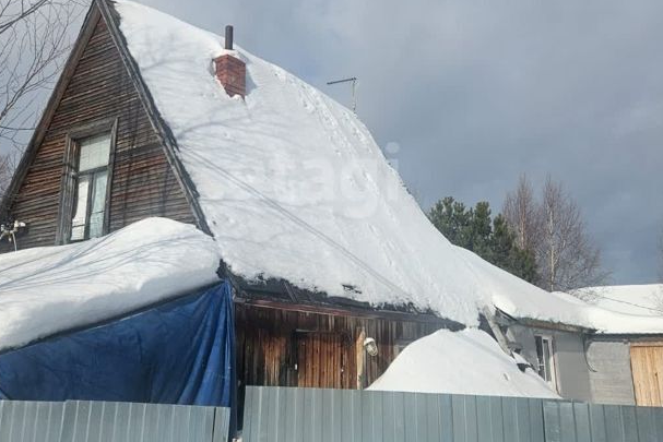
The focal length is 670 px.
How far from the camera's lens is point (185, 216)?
34.8ft

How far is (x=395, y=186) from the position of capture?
17.6 metres

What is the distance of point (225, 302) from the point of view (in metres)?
9.08

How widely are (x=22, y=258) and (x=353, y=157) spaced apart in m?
7.81

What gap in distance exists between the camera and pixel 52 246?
41.0ft

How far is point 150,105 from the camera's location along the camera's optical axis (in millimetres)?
11615

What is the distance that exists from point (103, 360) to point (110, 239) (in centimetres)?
304

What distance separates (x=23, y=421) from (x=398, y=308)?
696cm

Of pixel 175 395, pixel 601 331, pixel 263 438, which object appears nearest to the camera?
pixel 263 438

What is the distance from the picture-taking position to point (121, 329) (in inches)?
315

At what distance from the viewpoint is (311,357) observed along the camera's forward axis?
10.9 metres

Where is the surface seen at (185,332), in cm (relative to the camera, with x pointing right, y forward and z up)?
(-187, 869, -142)

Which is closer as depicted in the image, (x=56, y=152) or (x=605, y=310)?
(x=56, y=152)

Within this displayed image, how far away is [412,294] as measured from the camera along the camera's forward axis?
12.9 metres

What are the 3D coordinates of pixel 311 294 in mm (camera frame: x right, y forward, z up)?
(-307, 10474, -1119)

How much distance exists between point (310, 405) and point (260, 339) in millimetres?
4395

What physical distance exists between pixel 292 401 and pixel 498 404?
5.60ft

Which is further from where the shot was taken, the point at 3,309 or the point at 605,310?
the point at 605,310

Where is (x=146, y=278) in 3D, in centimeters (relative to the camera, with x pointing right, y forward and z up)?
(-231, 843, -72)

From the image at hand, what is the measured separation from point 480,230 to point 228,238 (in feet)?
71.8

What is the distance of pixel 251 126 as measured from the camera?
13506 millimetres

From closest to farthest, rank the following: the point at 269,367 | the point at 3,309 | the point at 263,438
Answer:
the point at 263,438
the point at 3,309
the point at 269,367
